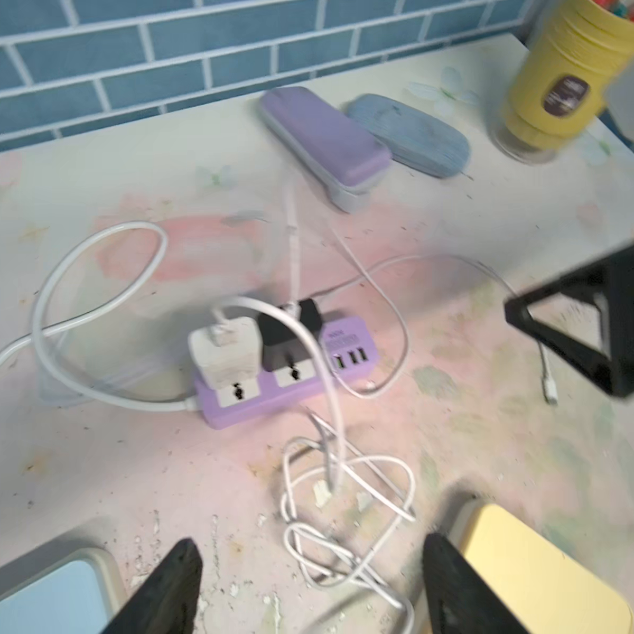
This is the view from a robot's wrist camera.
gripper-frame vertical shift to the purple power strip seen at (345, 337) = Down: 5.6 cm.
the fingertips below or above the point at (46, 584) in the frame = Above.
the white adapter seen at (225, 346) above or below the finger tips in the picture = Above.
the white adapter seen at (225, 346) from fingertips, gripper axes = Left: 5.9 cm / down: 2.8 cm / forward: 15.5 cm.
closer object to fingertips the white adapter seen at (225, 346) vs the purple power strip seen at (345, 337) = The white adapter.
